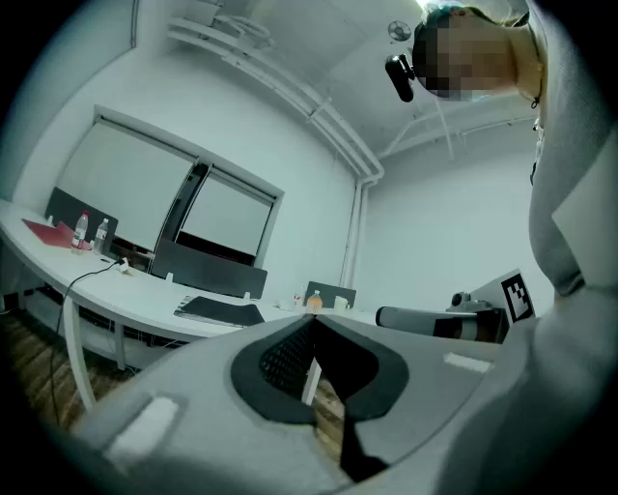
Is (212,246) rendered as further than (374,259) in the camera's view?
No

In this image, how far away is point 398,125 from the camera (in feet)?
5.807

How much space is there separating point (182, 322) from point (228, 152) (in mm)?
1244

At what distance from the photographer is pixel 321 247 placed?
1642 mm

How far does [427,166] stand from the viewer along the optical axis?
1.638 m

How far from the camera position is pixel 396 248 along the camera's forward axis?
66.77 inches

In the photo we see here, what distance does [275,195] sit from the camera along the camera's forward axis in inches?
56.79

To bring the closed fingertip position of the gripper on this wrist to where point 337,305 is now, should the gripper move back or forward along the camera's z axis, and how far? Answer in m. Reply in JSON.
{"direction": "forward", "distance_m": 0.912}

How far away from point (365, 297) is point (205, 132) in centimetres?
242.2

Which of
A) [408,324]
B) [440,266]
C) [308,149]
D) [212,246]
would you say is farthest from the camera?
[308,149]

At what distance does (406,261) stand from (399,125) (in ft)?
7.166

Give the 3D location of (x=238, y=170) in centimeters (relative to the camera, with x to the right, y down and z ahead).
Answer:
(-62.1, -64.9, 112.1)

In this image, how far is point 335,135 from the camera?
1.556 meters

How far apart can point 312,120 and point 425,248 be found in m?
1.987

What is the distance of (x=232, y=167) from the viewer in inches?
42.92

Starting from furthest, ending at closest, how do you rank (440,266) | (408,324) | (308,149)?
(308,149) → (440,266) → (408,324)

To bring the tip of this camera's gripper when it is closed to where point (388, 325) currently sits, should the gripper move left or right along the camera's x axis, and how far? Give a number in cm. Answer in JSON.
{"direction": "right", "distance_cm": 7.6}

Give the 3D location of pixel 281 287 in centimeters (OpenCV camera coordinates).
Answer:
(-26.1, 38.7, 128.4)

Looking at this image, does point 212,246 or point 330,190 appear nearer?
point 212,246

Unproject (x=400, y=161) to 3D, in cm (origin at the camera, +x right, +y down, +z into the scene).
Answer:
(149.1, -138.0, 201.0)

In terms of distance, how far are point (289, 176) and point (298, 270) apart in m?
0.953

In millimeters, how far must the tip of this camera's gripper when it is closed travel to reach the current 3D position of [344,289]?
1648

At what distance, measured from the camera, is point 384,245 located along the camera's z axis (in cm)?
182.5

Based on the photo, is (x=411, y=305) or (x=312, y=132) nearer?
(x=411, y=305)

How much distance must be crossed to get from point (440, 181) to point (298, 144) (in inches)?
73.96

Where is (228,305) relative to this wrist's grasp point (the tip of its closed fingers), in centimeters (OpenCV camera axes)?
(-48.2, 29.4, 63.8)

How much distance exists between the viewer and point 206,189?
1.062m
